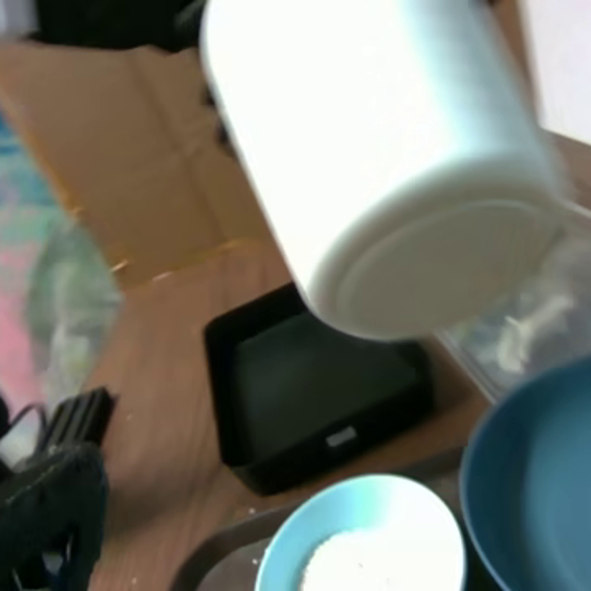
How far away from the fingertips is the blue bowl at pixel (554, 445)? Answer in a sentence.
The blue bowl at pixel (554, 445) is 30.8 cm away.
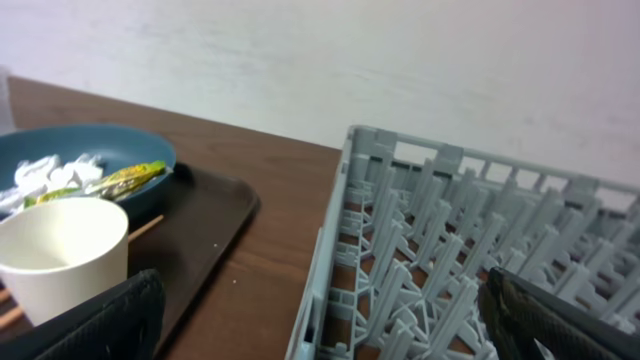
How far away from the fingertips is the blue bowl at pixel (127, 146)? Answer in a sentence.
The blue bowl at pixel (127, 146) is 43.2 cm away.
